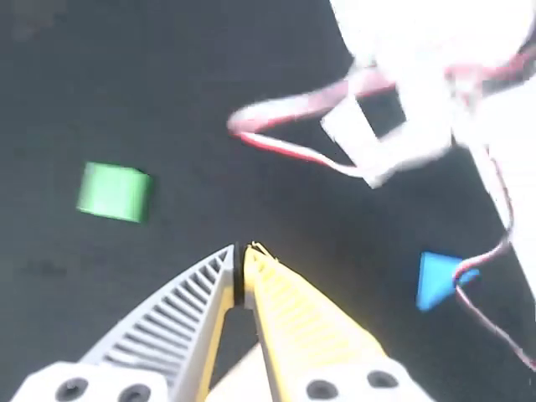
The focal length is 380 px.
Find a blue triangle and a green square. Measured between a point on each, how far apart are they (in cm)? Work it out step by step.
Blue triangle: pixel (435, 280), depth ≈ 24.7 cm
Green square: pixel (113, 193), depth ≈ 26.8 cm
Difference across the image ≈ 22.3 cm
Depth difference = 26.8 − 24.7 = 2.1 cm
Straight-line distance = √(difference across the image² + depth difference²) = √(22.3² + 2.1²) = 22.4 cm
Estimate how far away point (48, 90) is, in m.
0.289
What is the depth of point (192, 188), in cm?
26.9
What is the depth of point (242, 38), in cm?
28.1
